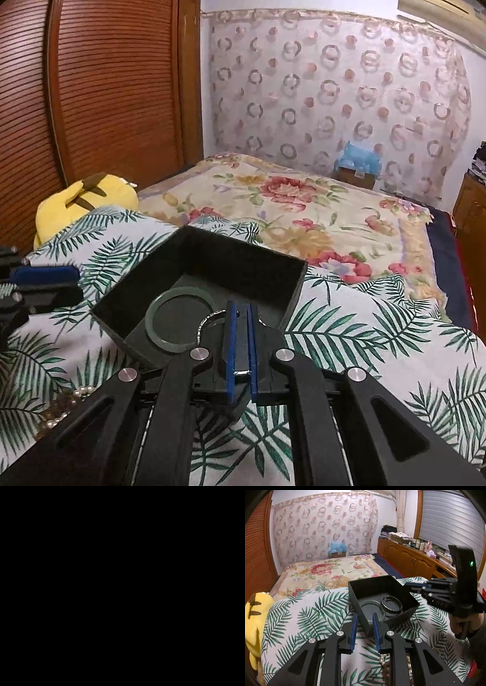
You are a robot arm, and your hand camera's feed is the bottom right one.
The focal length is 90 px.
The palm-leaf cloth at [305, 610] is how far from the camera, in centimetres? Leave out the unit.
20.9

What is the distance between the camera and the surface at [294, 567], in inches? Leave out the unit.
36.2

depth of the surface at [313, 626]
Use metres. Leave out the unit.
0.178

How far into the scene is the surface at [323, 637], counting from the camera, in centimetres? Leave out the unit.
16.5

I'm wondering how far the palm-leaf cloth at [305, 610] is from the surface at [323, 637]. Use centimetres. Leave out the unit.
9.7

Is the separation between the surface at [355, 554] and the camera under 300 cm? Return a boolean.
True

